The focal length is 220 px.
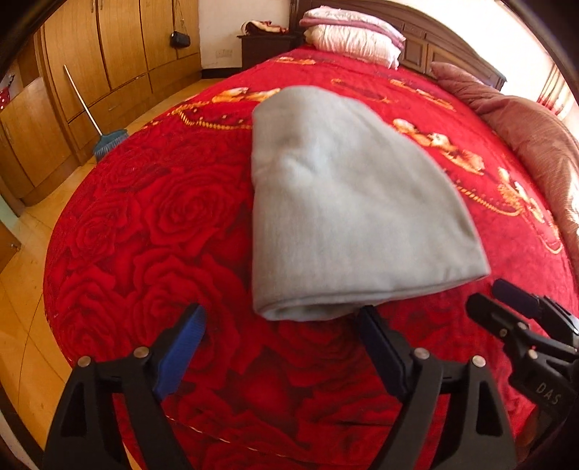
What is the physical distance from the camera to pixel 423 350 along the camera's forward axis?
2.68 inches

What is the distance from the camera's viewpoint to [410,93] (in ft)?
1.67

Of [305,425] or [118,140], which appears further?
[118,140]

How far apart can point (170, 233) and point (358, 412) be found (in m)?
0.16

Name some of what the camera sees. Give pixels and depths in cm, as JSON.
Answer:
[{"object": "red bed cover", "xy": [152, 217], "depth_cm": 14.8}, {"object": "folded grey pants", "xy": [347, 217], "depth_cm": 10.6}]

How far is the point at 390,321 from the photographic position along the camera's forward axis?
0.377ft

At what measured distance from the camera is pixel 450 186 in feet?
0.43

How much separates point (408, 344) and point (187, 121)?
32.5 cm

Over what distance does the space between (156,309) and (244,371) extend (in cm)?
6.4

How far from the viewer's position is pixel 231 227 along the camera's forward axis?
0.471 ft

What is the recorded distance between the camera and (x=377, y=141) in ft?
0.51

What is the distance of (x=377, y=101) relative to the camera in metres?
0.36

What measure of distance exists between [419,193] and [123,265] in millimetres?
212

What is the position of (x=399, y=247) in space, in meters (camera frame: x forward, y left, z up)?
(0.102, -0.061, 0.000)

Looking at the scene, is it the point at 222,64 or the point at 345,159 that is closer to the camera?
the point at 345,159

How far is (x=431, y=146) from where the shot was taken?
0.26 meters

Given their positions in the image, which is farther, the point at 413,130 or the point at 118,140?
the point at 118,140

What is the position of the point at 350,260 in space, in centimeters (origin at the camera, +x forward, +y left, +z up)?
(9.2, -3.0, -0.6)
